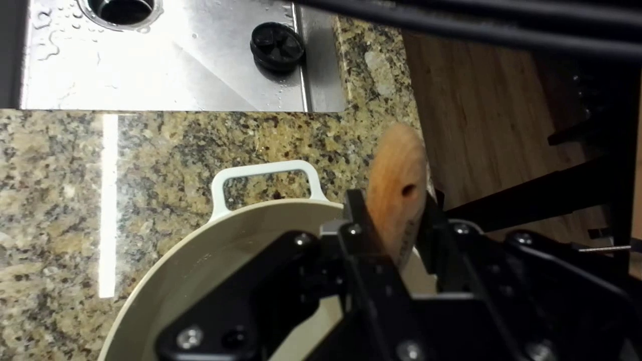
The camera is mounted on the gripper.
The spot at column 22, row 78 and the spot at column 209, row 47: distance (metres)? Roughly 0.248 m.
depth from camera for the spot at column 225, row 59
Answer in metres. The spot at column 225, row 59 sits about 0.580 m away.
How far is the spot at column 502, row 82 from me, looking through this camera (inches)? Looks like 67.3 in.
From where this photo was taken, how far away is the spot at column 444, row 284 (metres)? Its depth is about 0.123 m.
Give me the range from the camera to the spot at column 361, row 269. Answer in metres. It's about 0.097 m away.
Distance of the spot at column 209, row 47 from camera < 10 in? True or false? false
